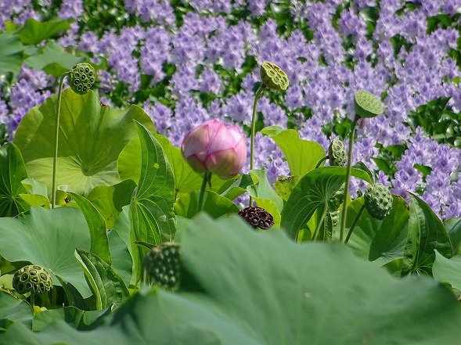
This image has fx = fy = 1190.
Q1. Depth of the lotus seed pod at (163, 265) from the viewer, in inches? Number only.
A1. 80.1

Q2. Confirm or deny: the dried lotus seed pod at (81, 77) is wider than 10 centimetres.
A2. no

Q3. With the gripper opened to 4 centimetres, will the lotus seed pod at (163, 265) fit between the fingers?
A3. no

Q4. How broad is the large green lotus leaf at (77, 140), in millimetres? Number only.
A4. 374

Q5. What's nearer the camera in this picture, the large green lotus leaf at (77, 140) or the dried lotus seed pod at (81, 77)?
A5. dried lotus seed pod

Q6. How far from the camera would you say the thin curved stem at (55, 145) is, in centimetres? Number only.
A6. 282.6

